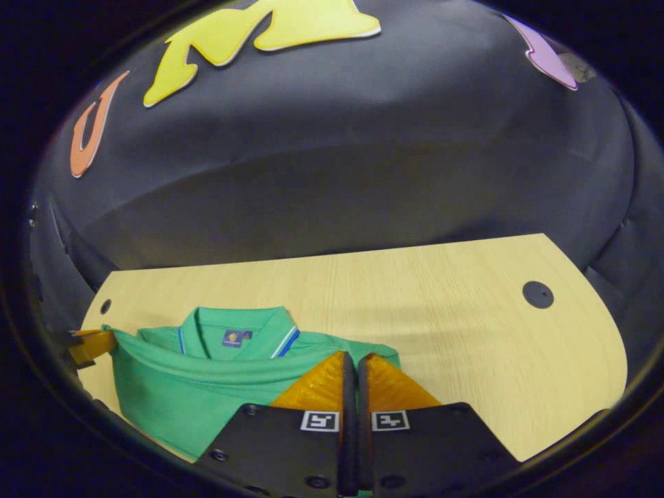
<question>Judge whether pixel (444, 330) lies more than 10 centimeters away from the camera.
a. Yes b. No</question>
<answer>a</answer>
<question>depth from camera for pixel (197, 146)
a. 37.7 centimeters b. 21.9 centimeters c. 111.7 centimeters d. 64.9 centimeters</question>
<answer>b</answer>
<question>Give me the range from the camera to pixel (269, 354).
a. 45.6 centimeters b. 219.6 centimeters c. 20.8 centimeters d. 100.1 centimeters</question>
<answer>c</answer>
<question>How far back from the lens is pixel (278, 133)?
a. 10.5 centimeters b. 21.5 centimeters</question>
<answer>b</answer>
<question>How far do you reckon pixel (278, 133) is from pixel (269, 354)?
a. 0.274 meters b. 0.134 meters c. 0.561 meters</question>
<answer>a</answer>
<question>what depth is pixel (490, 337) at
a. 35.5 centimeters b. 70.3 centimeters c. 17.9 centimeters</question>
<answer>c</answer>
